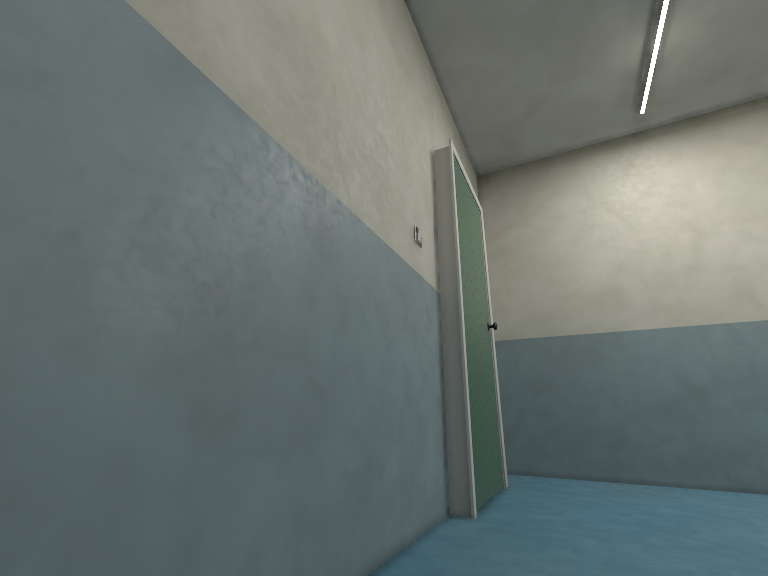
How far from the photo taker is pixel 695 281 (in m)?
2.624

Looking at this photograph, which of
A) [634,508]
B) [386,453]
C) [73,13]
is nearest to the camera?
[73,13]

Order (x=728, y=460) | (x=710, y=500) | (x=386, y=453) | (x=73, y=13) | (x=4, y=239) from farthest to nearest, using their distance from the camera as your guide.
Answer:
1. (x=728, y=460)
2. (x=710, y=500)
3. (x=386, y=453)
4. (x=73, y=13)
5. (x=4, y=239)

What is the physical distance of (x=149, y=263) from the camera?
0.565 m

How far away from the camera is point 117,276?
0.521 metres

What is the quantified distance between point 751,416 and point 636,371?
63.3 centimetres

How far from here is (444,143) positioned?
2610 millimetres

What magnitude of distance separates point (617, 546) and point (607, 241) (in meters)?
2.416

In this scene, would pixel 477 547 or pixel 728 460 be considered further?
pixel 728 460

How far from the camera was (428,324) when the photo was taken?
1717mm

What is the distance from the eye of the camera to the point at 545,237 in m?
3.223

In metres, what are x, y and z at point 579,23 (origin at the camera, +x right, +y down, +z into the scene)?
(1.255, -1.698, 2.290)

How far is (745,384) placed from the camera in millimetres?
2331

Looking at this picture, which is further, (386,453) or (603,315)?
(603,315)

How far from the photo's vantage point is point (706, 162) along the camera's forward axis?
2831 mm

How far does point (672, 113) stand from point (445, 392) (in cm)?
309.0

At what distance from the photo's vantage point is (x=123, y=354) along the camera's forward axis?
0.513 meters

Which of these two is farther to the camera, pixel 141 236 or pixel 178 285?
pixel 178 285

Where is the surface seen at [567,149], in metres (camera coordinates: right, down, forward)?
(1.728, -1.304, 3.359)

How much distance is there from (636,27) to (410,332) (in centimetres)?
254.6

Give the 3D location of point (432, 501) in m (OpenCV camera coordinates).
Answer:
(0.197, 0.869, 1.451)

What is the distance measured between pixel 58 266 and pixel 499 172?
3.741m

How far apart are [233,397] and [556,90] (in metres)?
3.159
